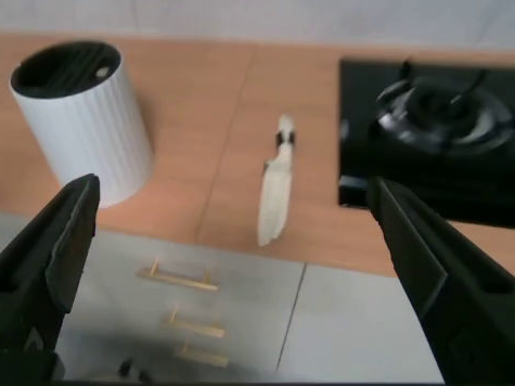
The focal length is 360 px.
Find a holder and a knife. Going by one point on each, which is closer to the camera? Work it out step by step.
Holder: at (85, 119), depth ≈ 43.6 cm
Knife: at (277, 184), depth ≈ 55.8 cm
Comparison: 43.6 < 55.8
Closer to the camera: holder
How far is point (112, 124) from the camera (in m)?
0.47
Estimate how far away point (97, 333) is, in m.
1.25
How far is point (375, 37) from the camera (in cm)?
83.4
